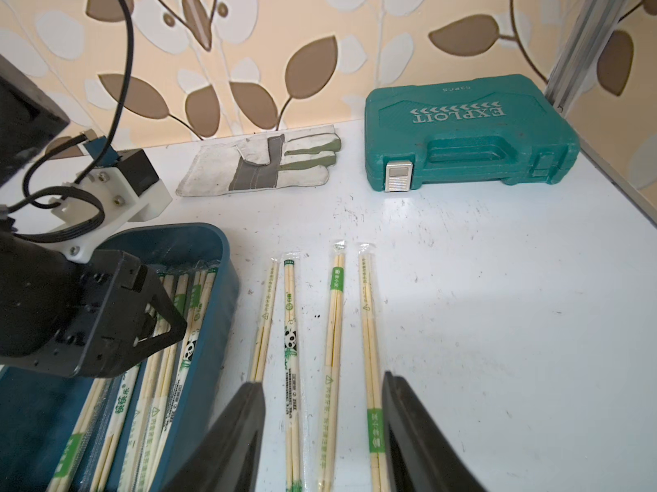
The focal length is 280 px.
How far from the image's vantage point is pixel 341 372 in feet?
0.817

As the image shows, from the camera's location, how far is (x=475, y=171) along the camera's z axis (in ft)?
1.155

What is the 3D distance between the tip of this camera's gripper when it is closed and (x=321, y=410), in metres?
0.157

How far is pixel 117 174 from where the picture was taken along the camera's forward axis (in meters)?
0.194

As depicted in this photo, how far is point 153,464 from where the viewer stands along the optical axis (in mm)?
214

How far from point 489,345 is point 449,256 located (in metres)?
0.095

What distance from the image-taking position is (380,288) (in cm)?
29.6

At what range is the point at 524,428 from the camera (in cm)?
21.3

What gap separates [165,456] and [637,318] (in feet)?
1.274

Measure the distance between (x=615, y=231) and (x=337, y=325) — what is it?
0.315 m

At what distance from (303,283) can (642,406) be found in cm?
28.6

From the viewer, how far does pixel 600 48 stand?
1.396 feet

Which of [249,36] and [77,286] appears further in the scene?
[249,36]

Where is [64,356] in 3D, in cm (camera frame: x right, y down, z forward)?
(-14.4, 5.6, 14.5)

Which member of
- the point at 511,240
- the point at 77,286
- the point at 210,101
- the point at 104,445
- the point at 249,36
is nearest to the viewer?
the point at 77,286

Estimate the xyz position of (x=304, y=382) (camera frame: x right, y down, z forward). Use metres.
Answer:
(-0.022, 0.113, 0.246)

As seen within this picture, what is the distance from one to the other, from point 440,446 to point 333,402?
191mm

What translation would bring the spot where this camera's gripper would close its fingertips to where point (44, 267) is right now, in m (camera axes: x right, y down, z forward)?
(-0.152, -0.038, 0.049)

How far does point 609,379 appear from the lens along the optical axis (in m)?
0.227

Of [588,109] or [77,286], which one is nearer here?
[77,286]

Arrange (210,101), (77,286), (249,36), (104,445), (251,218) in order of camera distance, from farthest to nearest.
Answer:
(210,101)
(249,36)
(251,218)
(104,445)
(77,286)

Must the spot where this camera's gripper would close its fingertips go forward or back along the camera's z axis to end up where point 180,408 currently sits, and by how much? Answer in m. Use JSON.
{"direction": "forward", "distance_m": 0.097}

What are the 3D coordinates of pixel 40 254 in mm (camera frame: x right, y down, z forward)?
(-157, 5, 144)

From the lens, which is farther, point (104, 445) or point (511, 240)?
point (511, 240)

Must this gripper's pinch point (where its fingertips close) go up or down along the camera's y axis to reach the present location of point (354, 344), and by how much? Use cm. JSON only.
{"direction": "down", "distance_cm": 3.7}

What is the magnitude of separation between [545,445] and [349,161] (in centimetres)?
36.7

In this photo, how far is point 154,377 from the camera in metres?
0.256
